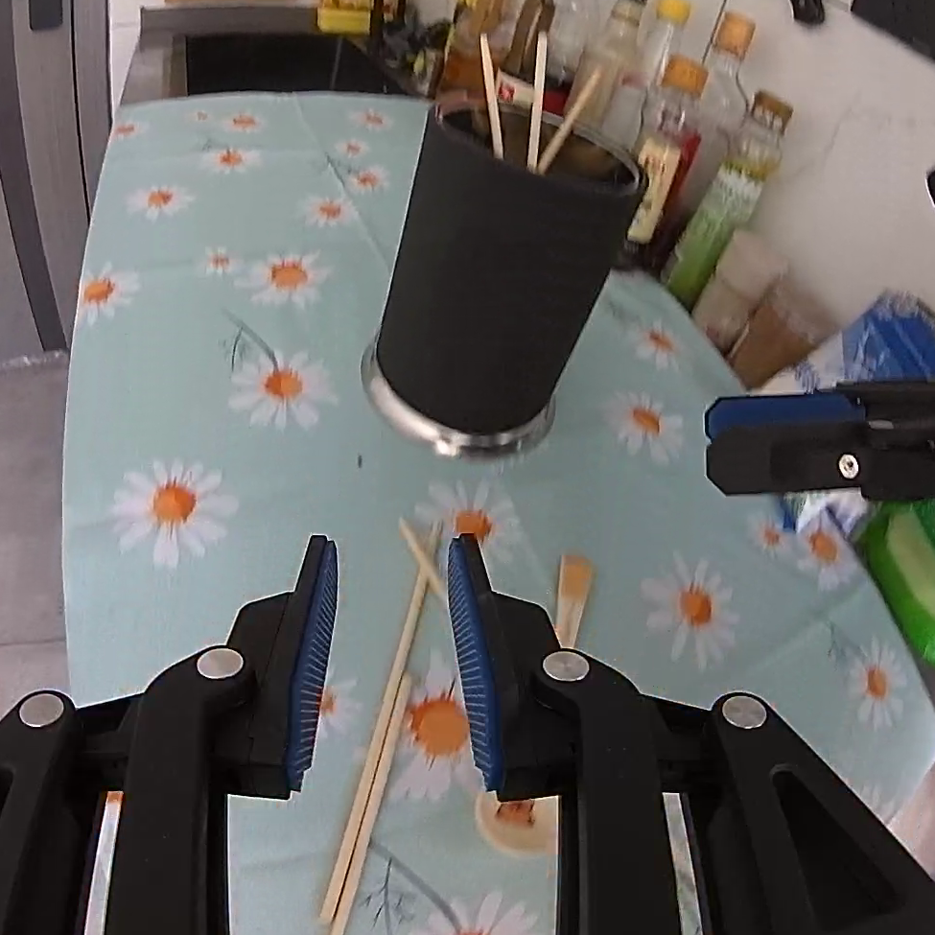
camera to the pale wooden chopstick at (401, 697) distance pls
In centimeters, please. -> 22.9
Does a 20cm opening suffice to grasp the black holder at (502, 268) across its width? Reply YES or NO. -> YES
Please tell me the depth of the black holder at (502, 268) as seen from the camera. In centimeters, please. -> 24.7
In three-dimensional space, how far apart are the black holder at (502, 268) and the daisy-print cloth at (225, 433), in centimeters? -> 16.6
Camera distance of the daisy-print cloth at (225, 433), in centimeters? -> 30.7
